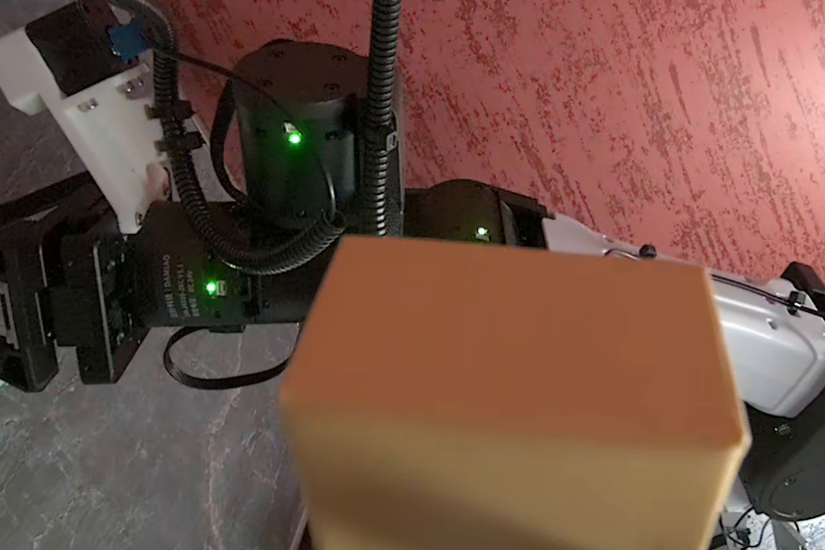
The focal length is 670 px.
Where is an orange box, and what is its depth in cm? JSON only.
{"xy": [518, 424], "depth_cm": 6.8}
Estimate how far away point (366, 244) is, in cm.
8.5
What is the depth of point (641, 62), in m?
0.69
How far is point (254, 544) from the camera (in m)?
0.49
